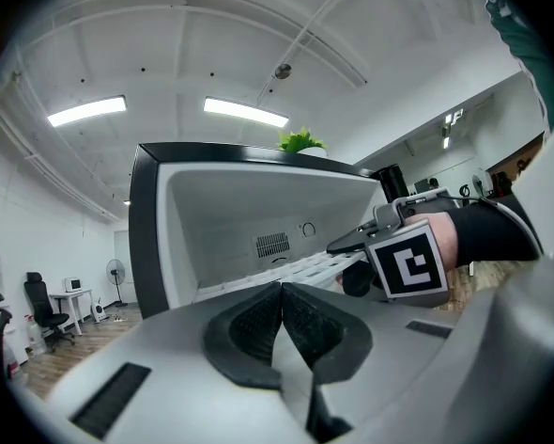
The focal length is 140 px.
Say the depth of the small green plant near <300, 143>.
30.7 cm

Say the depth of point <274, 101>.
215.7 cm

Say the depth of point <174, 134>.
226.5 cm

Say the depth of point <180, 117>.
194.8 cm

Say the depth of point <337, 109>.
225.4 cm

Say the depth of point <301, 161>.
15.7 cm

